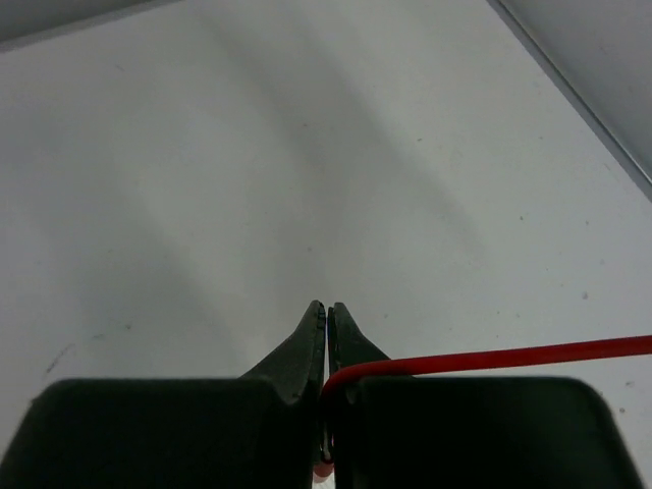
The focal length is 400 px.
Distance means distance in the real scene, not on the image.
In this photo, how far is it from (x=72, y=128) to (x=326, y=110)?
22.3 centimetres

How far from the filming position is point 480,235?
38.7cm

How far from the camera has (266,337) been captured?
1.035 ft

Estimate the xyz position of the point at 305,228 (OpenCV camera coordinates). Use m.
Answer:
(-0.023, -0.016, 0.350)

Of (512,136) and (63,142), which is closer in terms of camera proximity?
(63,142)

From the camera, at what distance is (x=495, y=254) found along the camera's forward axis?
15.14 inches

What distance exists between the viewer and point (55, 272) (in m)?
0.297

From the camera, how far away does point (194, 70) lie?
14.68 inches

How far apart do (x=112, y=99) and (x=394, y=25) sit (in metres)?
0.304

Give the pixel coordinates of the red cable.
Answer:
(489, 357)

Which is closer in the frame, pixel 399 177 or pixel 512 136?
pixel 399 177

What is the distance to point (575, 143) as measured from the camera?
1.487ft

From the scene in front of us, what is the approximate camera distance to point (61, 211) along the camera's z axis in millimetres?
311

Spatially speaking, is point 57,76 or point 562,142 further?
point 562,142

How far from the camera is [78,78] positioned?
34.7cm

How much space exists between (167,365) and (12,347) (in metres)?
0.104

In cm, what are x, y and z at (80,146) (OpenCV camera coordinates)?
(-20.8, -8.4, 32.9)

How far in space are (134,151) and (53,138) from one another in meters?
0.064
